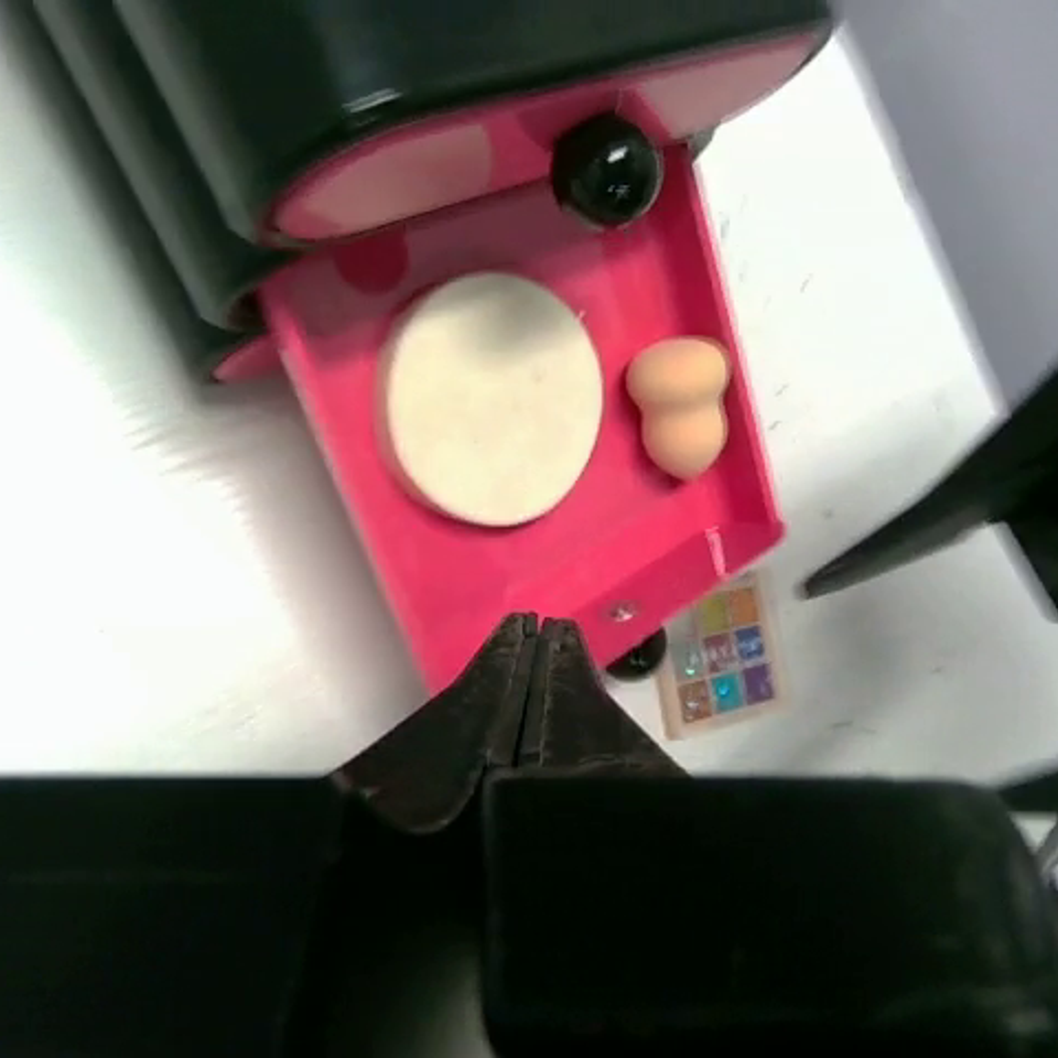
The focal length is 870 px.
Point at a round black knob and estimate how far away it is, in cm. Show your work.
Location: (605, 170)
Endpoints: (560, 141), (653, 200)
Apparent span = √((653 − 560)² + (200 − 141)²) = 110 px
Real span ≈ 2.9 cm
Depth = focal length × real span ÷ apparent span = 870 × 2.9 ÷ 110 = 22.9 cm
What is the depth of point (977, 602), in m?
0.520
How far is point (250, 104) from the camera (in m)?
0.177
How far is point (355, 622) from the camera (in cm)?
33.8
